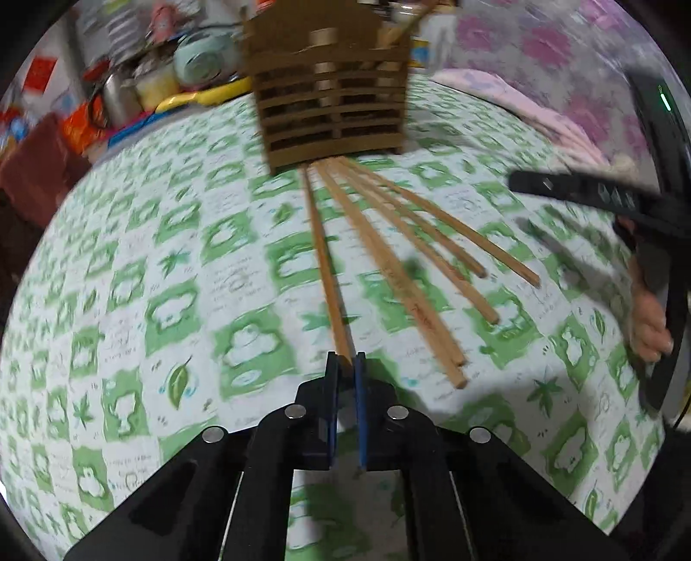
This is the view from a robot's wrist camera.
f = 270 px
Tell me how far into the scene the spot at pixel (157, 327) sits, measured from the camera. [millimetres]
137 millimetres
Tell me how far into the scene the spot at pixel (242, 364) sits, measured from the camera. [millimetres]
128 millimetres
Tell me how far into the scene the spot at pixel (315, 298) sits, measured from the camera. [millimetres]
150 millimetres
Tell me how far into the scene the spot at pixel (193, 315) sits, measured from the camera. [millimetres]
143 millimetres
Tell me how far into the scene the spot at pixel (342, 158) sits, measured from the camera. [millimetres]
231 millimetres
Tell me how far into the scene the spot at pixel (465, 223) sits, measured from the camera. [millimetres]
186 millimetres
